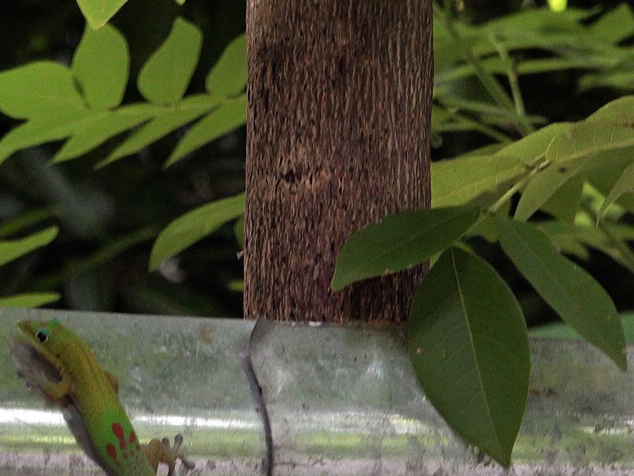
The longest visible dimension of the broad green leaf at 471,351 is 0.065 m.
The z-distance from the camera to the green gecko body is 0.419 m.
